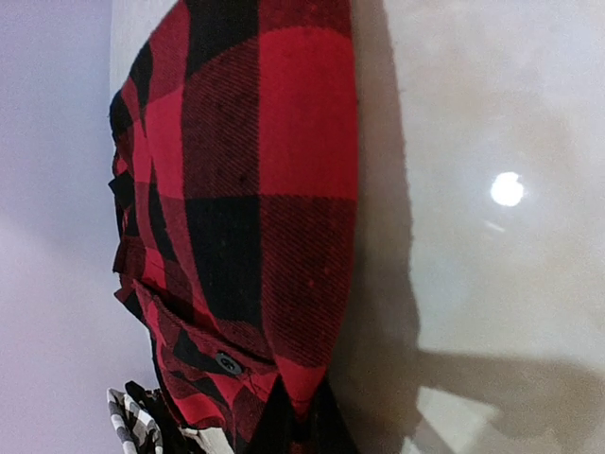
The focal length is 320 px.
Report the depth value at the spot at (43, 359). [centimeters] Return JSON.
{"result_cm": 48.1}
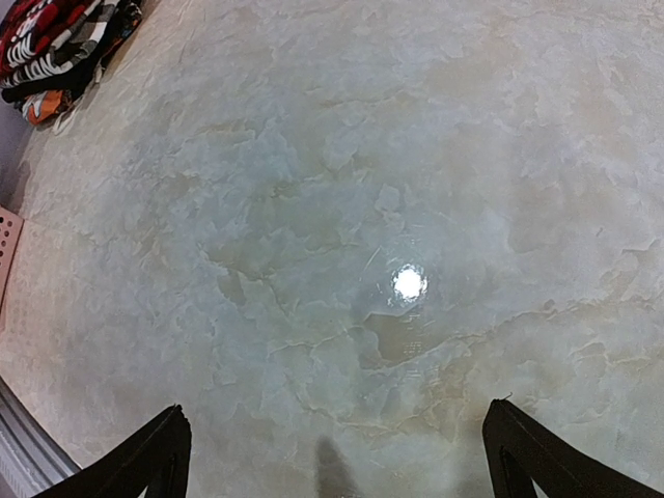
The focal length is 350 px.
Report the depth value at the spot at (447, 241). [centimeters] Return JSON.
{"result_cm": 18.7}
